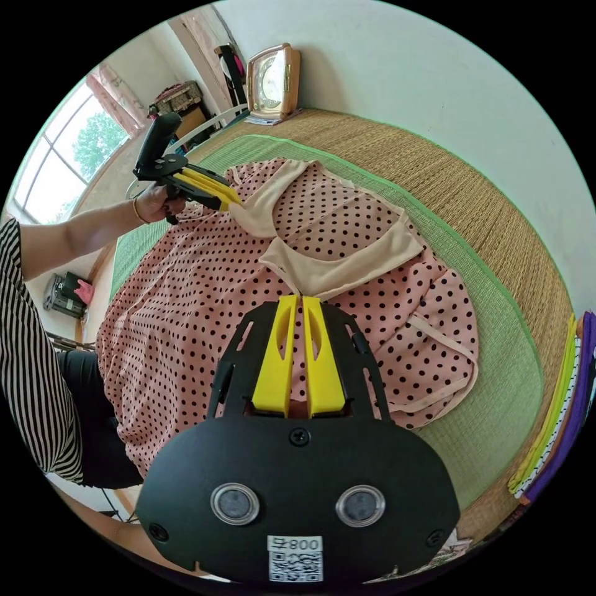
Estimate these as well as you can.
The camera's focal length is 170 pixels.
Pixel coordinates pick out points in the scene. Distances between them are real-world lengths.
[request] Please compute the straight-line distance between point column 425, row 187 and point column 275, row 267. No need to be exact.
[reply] The actual distance between point column 425, row 187 and point column 275, row 267 is close to 314 millimeters.
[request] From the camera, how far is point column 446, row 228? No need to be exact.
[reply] Point column 446, row 228 appears at a camera distance of 200 millimeters.
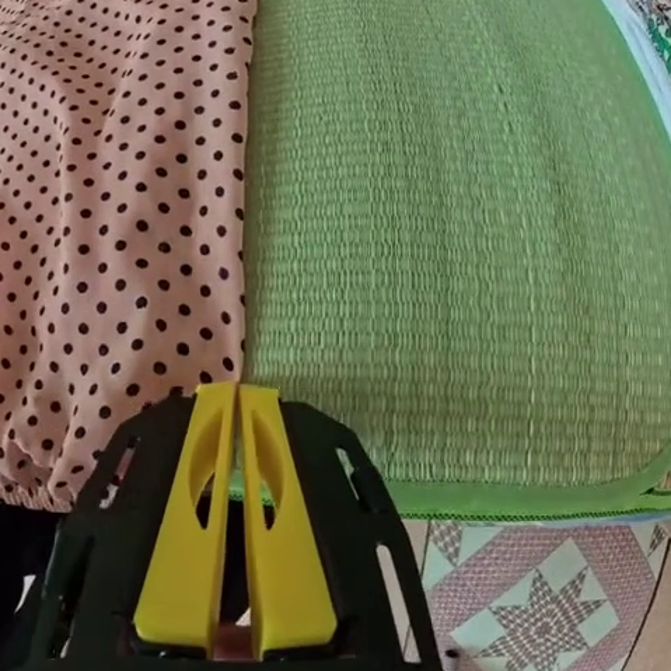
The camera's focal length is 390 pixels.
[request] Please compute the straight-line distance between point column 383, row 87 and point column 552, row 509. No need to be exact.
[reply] The actual distance between point column 383, row 87 and point column 552, row 509 is close to 220 millimeters.
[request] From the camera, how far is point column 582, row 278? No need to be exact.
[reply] Point column 582, row 278 appears at a camera distance of 174 millimeters.
